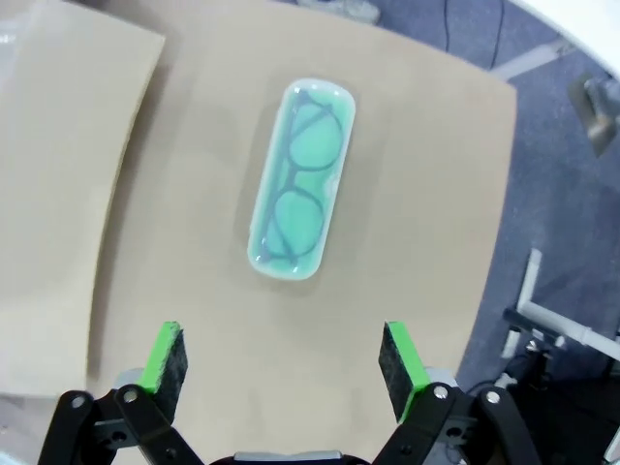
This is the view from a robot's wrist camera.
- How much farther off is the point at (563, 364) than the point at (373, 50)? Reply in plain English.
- The depth of the point at (563, 364) exceeds that of the point at (373, 50) by 101.0 cm.
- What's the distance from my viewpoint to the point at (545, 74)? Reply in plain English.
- In this image, the depth of the point at (545, 74) is roughly 118.9 cm.
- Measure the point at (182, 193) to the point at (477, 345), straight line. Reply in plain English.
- The point at (182, 193) and the point at (477, 345) sit about 135.6 cm from each other.
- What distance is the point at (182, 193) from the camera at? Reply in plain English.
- As far as I can tell, the point at (182, 193) is 28.3 cm from the camera.
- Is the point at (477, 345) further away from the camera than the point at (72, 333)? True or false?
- True
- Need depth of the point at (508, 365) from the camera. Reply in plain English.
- The estimated depth of the point at (508, 365) from the camera is 131.1 cm.
